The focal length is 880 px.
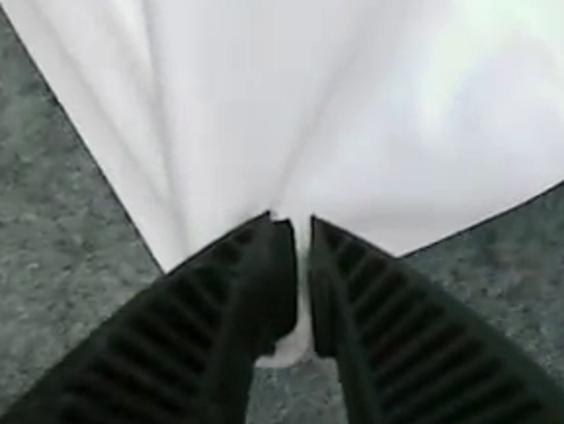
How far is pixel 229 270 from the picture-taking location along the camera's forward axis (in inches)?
4.80

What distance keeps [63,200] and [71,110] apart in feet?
0.065

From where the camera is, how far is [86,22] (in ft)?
0.496

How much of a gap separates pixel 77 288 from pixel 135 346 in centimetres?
8.4

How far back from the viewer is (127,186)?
0.172 metres

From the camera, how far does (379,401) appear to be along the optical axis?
9.9 cm

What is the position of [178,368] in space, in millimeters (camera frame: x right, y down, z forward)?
(-11, 17, 103)

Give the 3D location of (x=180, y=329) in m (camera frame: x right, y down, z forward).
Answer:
(-0.012, 0.014, 0.110)

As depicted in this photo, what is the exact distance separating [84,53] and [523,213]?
96 millimetres

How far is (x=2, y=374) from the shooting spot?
0.631 ft

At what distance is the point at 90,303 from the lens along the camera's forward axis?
0.188 m

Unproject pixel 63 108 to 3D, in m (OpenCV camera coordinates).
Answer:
(-0.041, -0.020, 0.171)

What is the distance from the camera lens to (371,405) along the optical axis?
0.099 meters

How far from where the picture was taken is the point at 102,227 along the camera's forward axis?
0.595ft

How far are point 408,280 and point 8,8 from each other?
0.091 metres

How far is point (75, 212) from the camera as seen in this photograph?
0.589 feet
